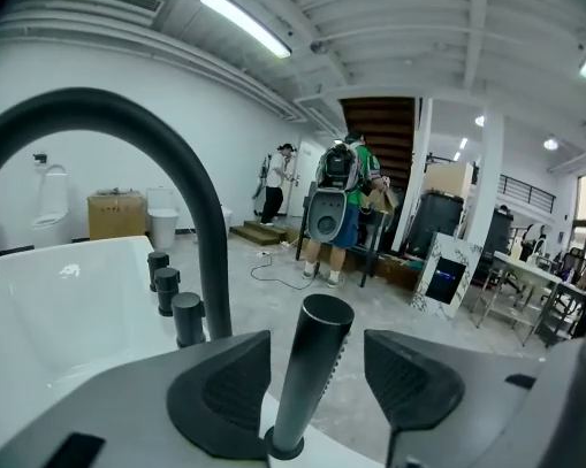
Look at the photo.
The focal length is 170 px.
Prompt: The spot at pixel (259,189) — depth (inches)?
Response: The depth is 142.7 in.

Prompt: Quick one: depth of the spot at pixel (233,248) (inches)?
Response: Roughly 93.9 in.

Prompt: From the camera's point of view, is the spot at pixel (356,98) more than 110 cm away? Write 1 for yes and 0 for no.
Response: 1

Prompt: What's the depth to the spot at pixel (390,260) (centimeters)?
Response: Maybe 201.5 cm.

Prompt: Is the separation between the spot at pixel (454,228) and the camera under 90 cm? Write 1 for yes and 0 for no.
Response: 0

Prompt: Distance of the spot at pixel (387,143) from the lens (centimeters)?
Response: Close to 285.3 cm.

